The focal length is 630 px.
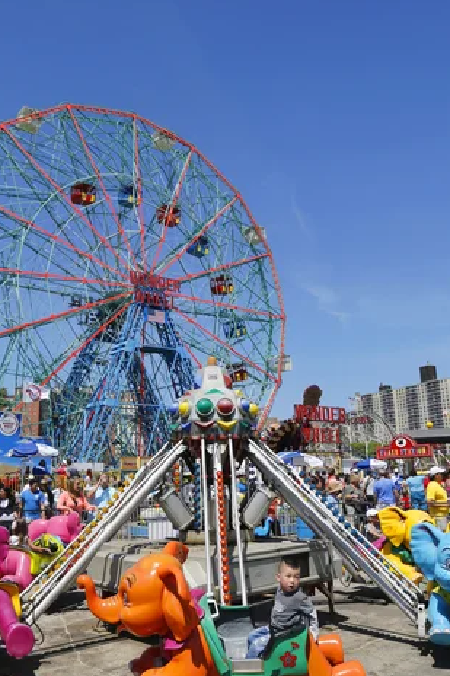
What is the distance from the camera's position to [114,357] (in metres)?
27.8

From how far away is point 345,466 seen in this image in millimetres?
32992

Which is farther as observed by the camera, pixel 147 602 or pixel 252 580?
pixel 252 580

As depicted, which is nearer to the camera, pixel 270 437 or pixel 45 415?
pixel 270 437

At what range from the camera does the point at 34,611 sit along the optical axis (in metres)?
6.36

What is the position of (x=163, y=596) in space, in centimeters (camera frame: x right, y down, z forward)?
(-42, 175, 439)

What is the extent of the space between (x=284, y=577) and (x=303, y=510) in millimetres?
3071

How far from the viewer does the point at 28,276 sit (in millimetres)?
24708

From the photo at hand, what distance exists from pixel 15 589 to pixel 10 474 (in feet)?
59.0

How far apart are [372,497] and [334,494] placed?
11.1 ft

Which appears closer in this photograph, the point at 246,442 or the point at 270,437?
the point at 246,442

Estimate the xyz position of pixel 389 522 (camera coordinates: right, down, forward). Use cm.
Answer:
(205, 230, 815)

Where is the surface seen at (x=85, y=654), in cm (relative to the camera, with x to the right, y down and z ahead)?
(-139, 313, 641)

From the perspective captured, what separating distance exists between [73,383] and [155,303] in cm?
512

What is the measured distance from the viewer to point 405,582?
6.94 meters

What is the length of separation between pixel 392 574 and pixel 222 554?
2.15 metres

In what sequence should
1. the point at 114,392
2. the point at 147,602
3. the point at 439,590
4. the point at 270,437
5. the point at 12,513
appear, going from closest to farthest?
the point at 147,602
the point at 439,590
the point at 12,513
the point at 270,437
the point at 114,392

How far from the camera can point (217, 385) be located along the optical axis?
7.16 m

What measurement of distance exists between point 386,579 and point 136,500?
277cm

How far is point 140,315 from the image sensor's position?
92.5 feet

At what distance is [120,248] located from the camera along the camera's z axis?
28.4m

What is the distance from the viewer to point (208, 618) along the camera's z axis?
458cm

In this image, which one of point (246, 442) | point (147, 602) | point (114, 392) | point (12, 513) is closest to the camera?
point (147, 602)
